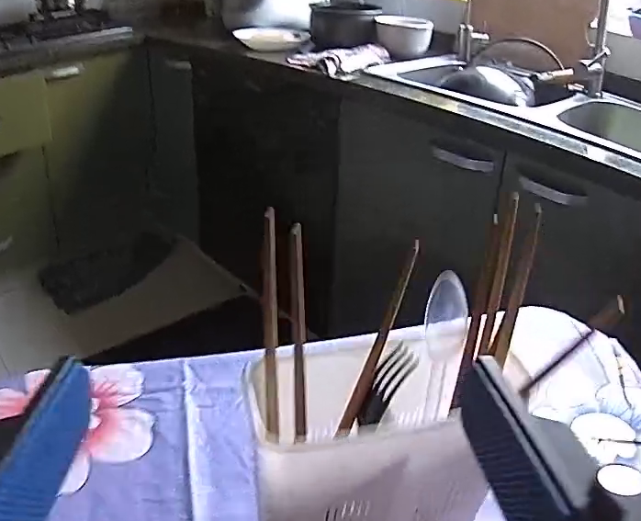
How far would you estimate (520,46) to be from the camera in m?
1.284

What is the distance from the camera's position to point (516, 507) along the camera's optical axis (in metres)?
0.096

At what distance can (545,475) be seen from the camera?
88mm

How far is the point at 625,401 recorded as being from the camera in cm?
47.4

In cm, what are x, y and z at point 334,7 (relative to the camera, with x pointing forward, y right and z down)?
(141.8, 4.7, -67.8)

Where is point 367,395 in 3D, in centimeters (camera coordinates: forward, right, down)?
(30.5, 2.7, 7.4)

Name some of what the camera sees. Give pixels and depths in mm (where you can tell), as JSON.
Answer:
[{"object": "white holder", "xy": [367, 492], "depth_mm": 278}, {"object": "clear spoon", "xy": [443, 327]}, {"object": "black fork", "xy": [395, 378], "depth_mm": 301}]

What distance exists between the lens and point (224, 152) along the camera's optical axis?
1593 mm

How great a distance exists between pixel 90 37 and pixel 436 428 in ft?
5.807

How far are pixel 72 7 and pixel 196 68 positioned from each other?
2.092 feet

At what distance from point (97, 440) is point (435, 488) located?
0.909 ft

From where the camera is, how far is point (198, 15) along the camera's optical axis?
2.014m

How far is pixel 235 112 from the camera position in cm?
148.3

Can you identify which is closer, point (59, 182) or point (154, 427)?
point (154, 427)

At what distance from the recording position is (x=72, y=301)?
1.745m

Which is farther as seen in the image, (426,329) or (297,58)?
(297,58)

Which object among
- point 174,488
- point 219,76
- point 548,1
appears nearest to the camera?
point 174,488

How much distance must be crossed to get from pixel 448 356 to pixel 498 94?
976 millimetres
